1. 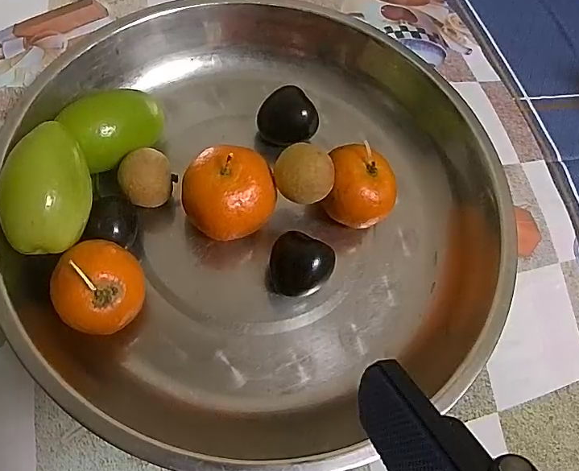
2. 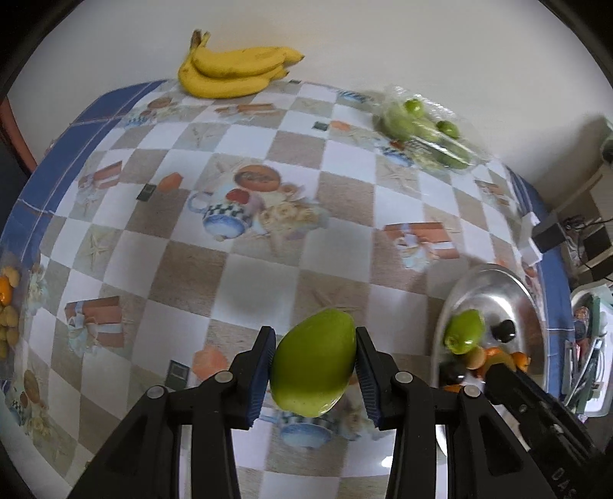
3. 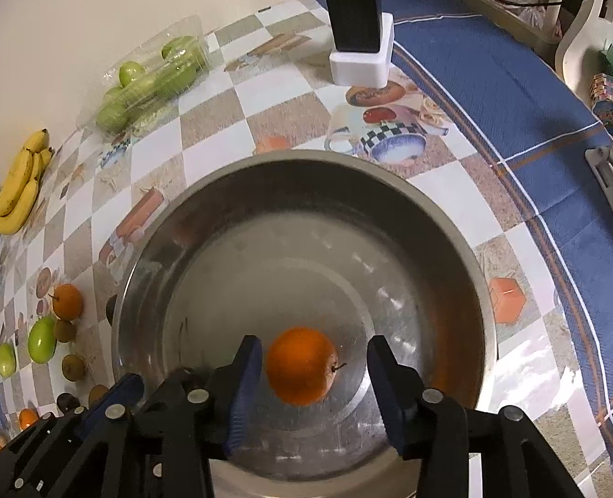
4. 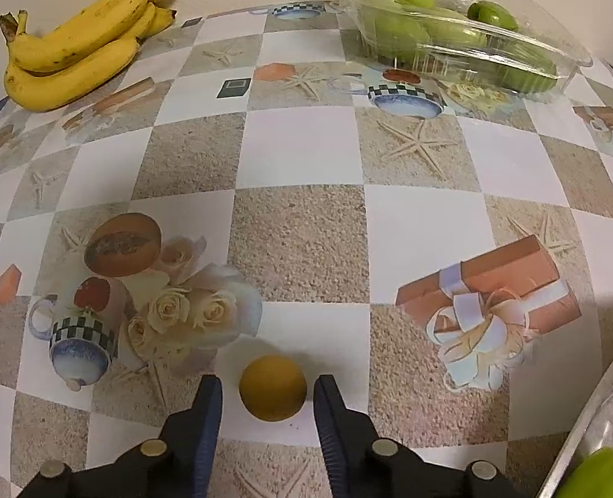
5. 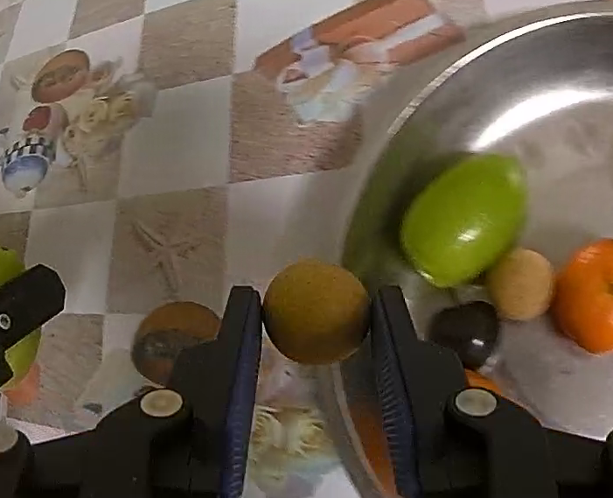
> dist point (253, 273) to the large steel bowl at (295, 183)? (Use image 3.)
I'd say 6.5cm.
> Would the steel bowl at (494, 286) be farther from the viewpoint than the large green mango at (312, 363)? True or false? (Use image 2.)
true
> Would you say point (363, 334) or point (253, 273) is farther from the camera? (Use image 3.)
The more distant is point (253, 273).
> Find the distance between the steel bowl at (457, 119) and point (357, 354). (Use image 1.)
Roughly 12.4cm.
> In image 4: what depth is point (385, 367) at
13.2cm, roughly.
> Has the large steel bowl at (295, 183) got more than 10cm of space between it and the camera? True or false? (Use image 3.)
true
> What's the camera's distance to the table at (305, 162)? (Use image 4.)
Maybe 18.0cm.
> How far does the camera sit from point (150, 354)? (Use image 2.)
About 16.0cm.
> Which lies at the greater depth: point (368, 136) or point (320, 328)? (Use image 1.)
Point (368, 136) is the more distant one.
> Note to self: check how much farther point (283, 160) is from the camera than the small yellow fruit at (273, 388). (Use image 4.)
Estimated 6.8cm.
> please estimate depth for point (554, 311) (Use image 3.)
I'd estimate 12.9cm.
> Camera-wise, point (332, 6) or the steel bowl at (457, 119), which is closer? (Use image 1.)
The steel bowl at (457, 119) sits closer.
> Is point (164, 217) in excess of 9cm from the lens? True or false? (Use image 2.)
true
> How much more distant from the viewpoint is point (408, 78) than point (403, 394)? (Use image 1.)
My estimate is 15.3cm.
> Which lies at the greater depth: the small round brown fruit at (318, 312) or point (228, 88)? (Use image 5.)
Point (228, 88), by depth.
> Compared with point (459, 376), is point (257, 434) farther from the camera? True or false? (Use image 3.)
true
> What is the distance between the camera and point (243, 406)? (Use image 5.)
Roughly 9.1cm from the viewpoint.
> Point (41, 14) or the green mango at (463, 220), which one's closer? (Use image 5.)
The green mango at (463, 220), I think.
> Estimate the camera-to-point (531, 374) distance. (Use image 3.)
I'd say 12.2cm.
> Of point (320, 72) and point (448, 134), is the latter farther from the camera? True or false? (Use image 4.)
false
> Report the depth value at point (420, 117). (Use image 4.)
19.2cm or so.
